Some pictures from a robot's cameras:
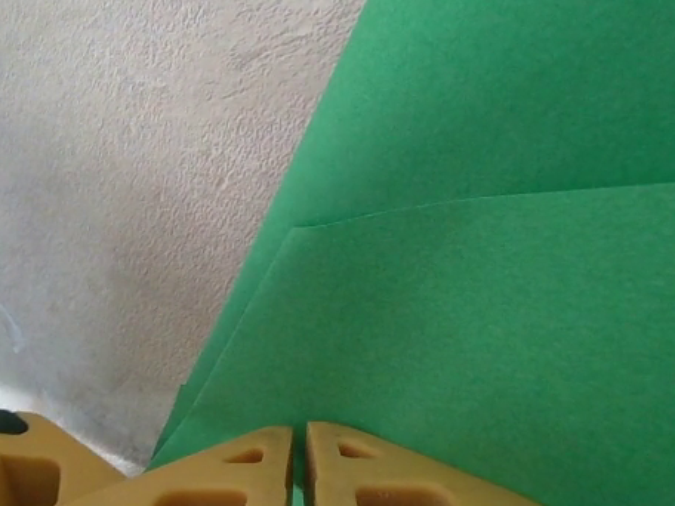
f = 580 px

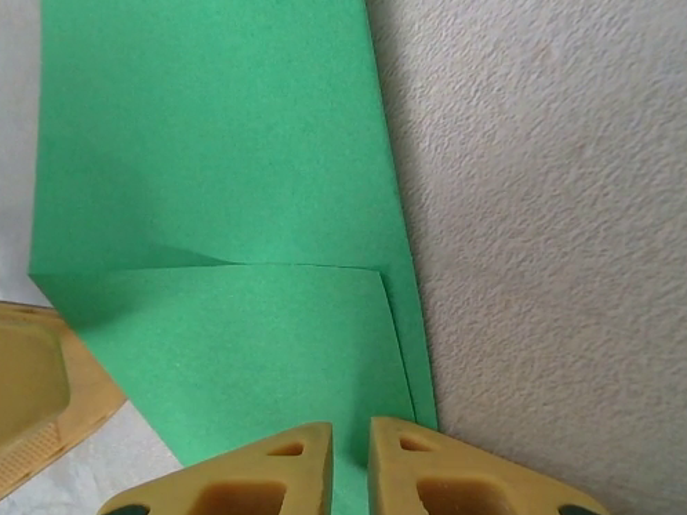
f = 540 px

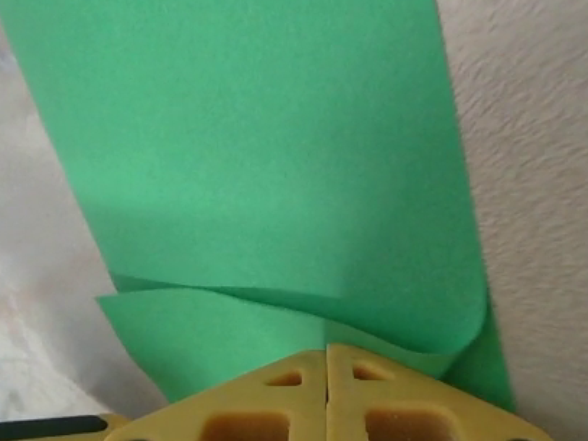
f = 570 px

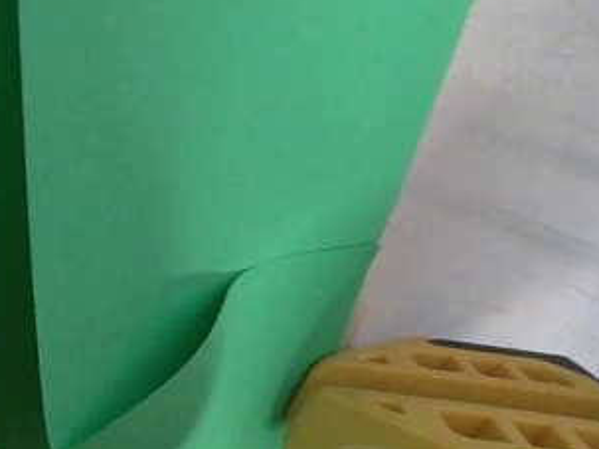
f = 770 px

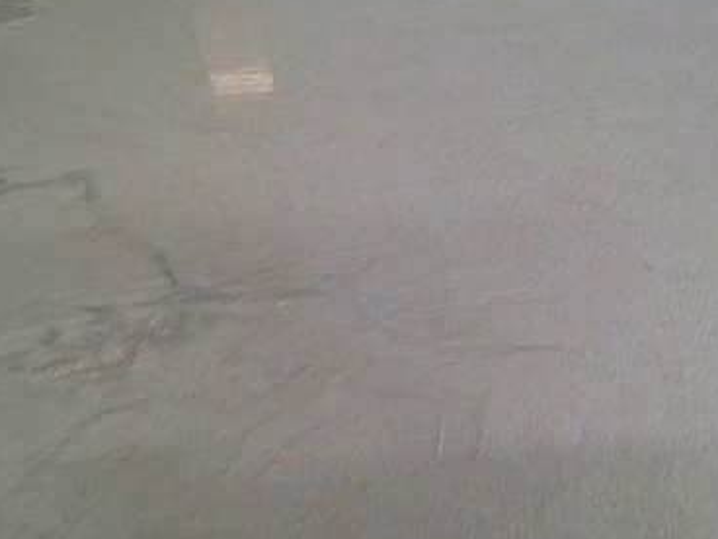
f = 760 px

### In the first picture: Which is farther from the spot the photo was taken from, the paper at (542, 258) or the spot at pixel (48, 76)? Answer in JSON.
{"answer": "spot at pixel (48, 76)"}

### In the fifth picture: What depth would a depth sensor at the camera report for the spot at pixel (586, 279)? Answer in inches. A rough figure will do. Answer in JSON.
{"answer_in": 8}

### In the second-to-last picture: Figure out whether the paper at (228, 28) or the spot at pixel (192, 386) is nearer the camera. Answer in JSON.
{"answer": "paper at (228, 28)"}

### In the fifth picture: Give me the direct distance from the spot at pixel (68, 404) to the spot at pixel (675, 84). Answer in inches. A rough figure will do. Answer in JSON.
{"answer_in": 9}

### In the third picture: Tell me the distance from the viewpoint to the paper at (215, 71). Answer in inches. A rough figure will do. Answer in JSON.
{"answer_in": 3}

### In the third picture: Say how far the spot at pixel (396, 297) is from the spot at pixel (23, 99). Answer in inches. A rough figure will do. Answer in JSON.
{"answer_in": 4}

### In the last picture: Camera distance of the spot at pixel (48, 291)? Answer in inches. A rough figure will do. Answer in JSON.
{"answer_in": 9}

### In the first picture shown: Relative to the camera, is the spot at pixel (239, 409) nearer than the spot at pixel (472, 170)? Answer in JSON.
{"answer": false}

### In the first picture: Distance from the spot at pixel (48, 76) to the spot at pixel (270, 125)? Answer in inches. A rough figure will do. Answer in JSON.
{"answer_in": 2}

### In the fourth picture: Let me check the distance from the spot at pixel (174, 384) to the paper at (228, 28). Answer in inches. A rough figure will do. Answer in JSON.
{"answer_in": 2}

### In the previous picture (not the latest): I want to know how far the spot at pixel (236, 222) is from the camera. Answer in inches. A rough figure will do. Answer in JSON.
{"answer_in": 4}

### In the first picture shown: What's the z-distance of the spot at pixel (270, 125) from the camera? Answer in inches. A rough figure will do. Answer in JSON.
{"answer_in": 3}

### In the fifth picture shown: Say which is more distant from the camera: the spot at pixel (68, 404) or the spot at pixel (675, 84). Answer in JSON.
{"answer": "spot at pixel (675, 84)"}

